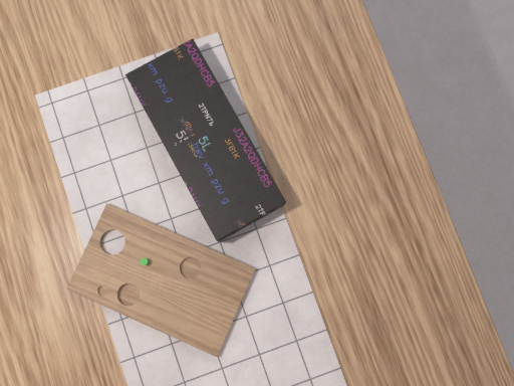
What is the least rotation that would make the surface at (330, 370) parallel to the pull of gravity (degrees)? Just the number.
90
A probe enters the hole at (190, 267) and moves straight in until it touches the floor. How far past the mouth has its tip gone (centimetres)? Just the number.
0.6
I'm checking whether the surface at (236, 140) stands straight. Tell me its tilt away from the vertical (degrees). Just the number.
90
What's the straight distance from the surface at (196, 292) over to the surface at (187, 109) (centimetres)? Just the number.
22.2
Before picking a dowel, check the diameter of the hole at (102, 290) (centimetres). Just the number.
1.3
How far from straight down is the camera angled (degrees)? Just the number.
7
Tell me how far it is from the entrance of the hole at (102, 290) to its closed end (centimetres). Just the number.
0.5
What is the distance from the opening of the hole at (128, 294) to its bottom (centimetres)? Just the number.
0.8
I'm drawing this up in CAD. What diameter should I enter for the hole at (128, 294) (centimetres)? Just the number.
2.7
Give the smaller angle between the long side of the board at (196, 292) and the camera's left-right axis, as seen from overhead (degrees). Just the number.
24
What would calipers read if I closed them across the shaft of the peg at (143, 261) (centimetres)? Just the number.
0.9
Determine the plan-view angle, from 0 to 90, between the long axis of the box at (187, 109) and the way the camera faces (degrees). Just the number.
29
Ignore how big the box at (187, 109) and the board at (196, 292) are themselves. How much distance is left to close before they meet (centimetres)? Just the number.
1.1
